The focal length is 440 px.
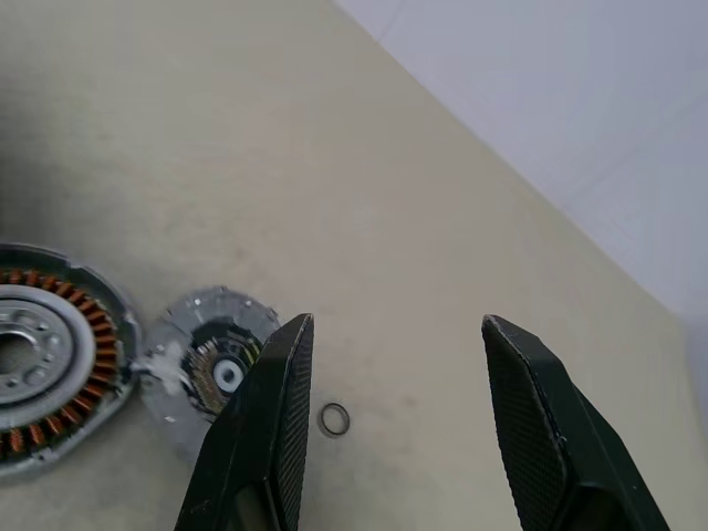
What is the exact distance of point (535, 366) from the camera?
77mm

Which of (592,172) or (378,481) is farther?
(592,172)

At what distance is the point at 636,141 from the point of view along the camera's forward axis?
524mm

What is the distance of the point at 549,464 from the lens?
0.220 feet

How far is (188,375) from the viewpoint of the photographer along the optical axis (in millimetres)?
180

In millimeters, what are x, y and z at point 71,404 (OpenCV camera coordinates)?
(-103, 52, 161)

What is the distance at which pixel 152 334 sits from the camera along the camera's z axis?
185mm

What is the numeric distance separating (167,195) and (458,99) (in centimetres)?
45.9

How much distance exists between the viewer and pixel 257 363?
0.262ft

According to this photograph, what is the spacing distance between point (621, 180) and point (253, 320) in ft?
1.77

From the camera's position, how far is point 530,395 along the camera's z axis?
74mm

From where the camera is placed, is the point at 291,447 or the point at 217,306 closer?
the point at 291,447

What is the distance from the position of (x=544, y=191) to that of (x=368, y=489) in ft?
1.68

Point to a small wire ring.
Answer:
[333, 418]

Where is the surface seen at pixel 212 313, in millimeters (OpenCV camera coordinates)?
(-64, 23, 204)

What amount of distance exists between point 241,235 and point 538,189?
480mm

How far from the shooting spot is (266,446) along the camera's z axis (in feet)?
0.21

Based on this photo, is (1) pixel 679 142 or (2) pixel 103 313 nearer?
(2) pixel 103 313
